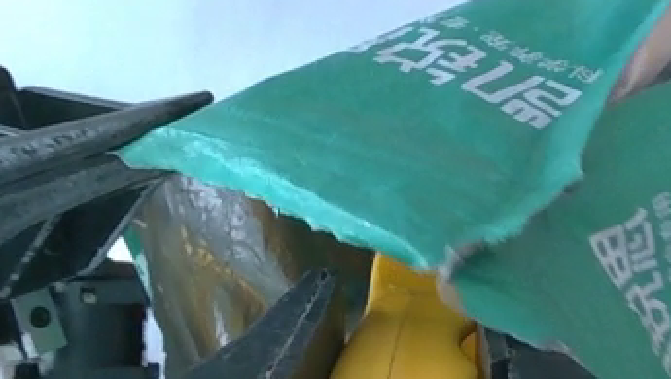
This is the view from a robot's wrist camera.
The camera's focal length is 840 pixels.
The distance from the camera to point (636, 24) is 17.6 cm.
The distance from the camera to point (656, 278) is 15.3 cm.
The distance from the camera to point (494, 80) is 16.2 cm.
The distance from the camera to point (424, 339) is 10.8 cm.
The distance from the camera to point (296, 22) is 76.1 cm.
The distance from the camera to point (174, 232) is 20.7 cm.
